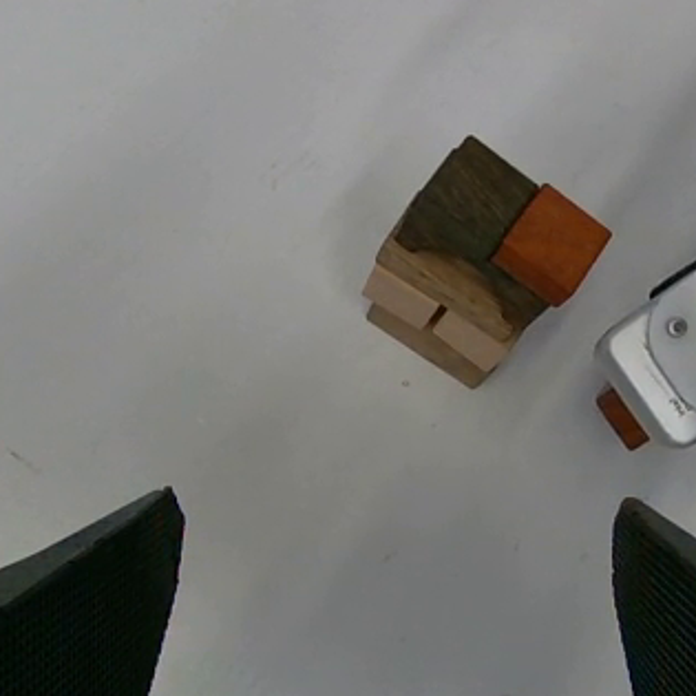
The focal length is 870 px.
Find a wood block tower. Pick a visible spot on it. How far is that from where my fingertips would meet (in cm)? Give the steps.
Where the fingertips would meet: at (391, 512), depth ≈ 14.9 cm
Wood block tower: at (489, 248), depth ≈ 28.9 cm
Forward = object depth - fingertip depth = 28.9 - 14.9 = 14.0 cm
Right of the fingertips ≈ 2.7 cm
Down from the fingertips ≈ -7.1 cm
Distance = √(forward² + right² + down²) = √(14.0² + 2.7² + (-7.1)²) = 15.9 cm
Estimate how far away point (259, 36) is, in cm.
41.5
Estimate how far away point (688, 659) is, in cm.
10.5
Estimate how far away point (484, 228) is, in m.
0.29
